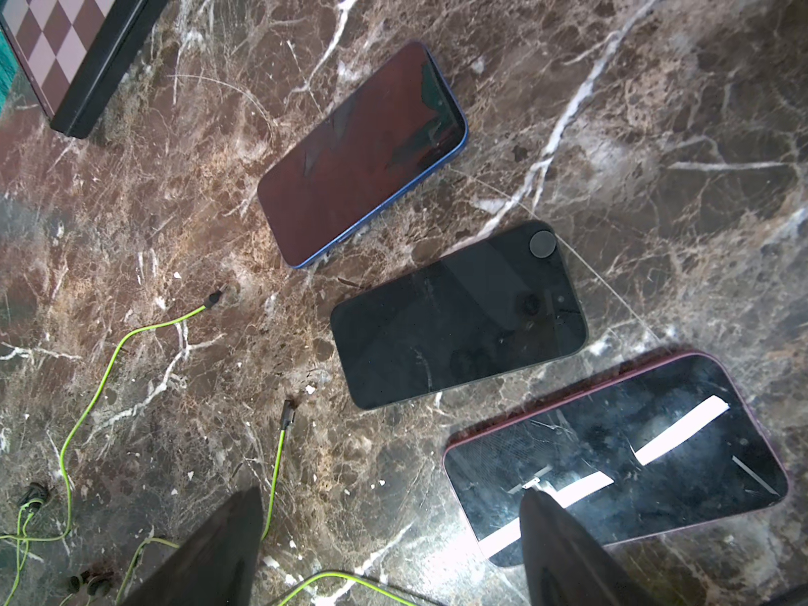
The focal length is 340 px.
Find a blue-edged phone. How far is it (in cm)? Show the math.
Position in the image: (397, 129)
Edge pixels: (269, 223), (447, 86)
Size in pixels = √((447 − 269)² + (223 − 86)²) = 225 px
Physical size ≈ 14.5 cm
Depth = focal length × physical size / size in pixels = 340 × 14.5 / 225 = 21.9 cm
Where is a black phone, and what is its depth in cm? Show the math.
Position in the image: (484, 314)
Edge pixels: (341, 360), (570, 281)
Size in pixels = √((570 − 341)² + (360 − 281)²) = 242 px
Physical size ≈ 14.6 cm
Depth = focal length × physical size / size in pixels = 340 × 14.6 / 242 = 20.5 cm
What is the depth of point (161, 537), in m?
0.316
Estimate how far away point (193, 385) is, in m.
0.294
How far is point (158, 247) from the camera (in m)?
0.304
